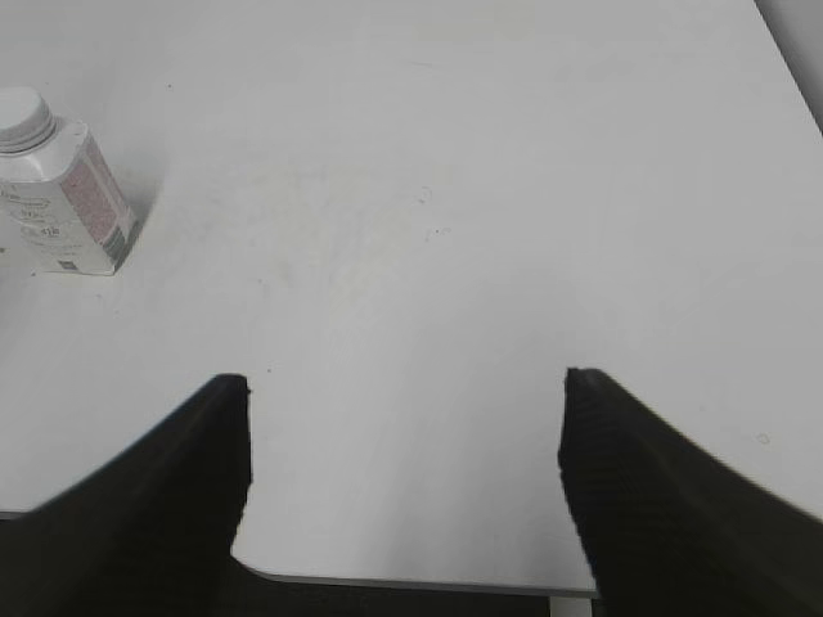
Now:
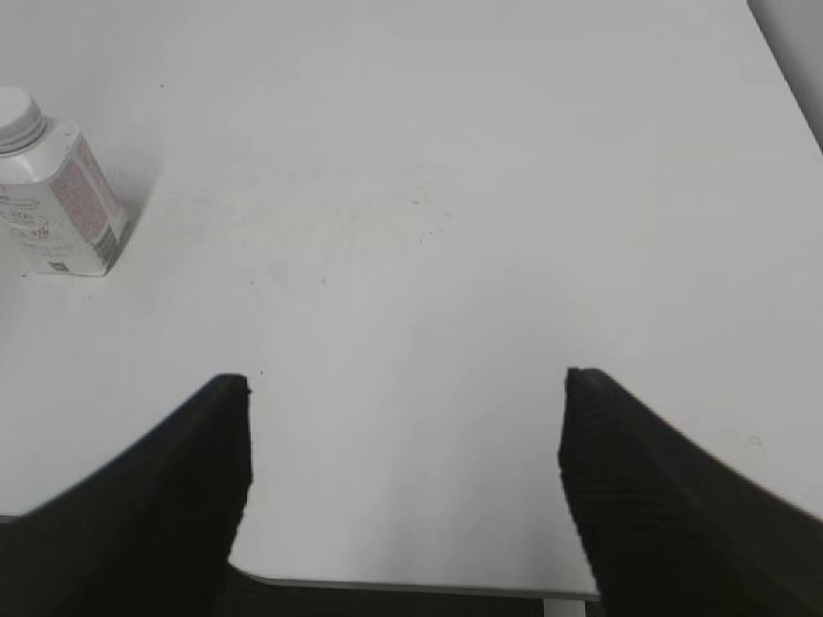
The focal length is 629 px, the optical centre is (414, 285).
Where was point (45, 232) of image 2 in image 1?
[55, 231]
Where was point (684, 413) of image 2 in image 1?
[690, 412]
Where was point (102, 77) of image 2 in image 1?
[110, 77]
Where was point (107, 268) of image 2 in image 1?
[115, 266]
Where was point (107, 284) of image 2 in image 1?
[115, 283]
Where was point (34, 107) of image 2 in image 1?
[43, 107]
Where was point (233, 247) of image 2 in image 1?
[240, 246]
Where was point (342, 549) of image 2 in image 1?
[348, 546]
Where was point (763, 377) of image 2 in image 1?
[769, 377]
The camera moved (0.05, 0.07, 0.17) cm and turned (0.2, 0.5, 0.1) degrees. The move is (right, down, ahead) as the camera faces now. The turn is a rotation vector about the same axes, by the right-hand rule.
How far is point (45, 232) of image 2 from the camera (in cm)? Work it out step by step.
In image 1: (55, 231)
Lens distortion: small
Corrected for the turn = (55, 231) rotated by (-0.2, -0.5, -0.1) degrees = (48, 234)
Parallax in x = 48 - 45 = 3 px, too small to triangulate
Depth by eye ≈ 39.4 cm
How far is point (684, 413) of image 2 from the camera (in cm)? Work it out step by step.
In image 1: (690, 412)
Lens distortion: small
Corrected for the turn = (690, 412) rotated by (-0.2, -0.5, -0.1) degrees = (684, 413)
Parallax in x = 684 - 684 = 0 px, too small to triangulate
Depth by eye ≈ 37.4 cm
